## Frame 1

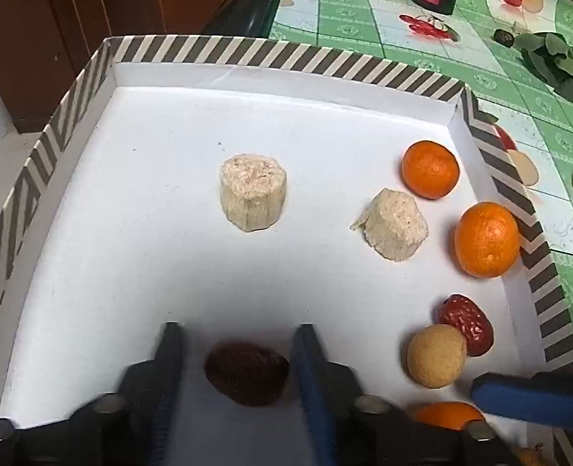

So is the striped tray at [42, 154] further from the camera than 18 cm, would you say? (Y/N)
N.
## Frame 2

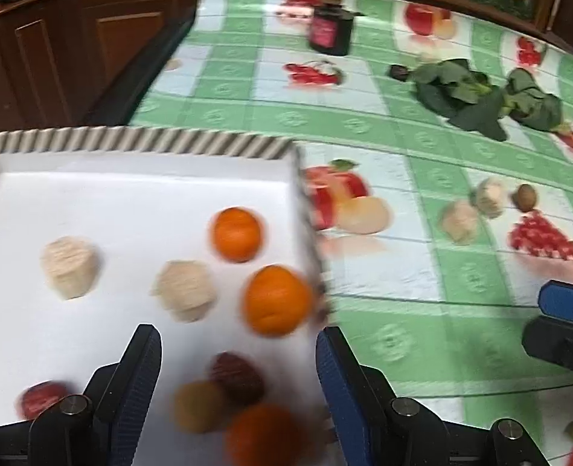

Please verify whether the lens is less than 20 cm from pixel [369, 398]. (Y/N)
Y.
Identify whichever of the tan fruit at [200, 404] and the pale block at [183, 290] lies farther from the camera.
pale block
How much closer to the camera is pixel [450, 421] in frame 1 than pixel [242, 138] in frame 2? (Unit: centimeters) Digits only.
13.2
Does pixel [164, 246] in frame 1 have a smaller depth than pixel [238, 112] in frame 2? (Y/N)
Y.
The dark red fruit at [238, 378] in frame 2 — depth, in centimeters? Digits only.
15.4
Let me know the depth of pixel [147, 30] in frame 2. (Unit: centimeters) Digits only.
107.0
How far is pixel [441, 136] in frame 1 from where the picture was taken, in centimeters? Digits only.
22.3
